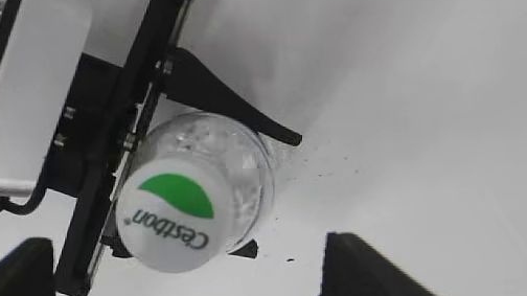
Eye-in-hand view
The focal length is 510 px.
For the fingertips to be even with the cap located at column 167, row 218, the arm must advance 0.019 metres.
